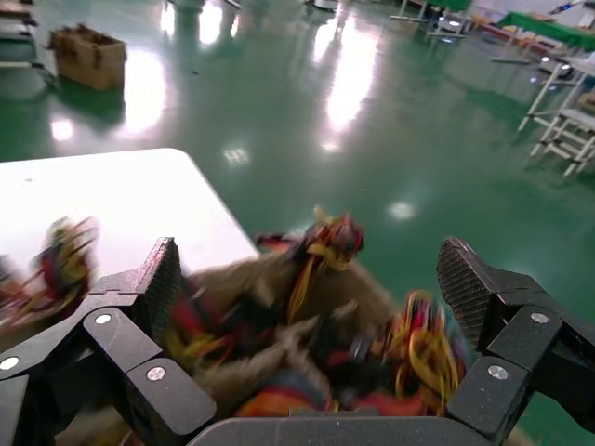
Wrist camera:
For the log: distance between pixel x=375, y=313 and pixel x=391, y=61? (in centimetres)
~475.1 centimetres.
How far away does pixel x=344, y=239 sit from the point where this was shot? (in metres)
~0.371 metres.
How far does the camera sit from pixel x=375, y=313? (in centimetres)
~39.0 centimetres.
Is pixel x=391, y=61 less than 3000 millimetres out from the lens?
Nope.
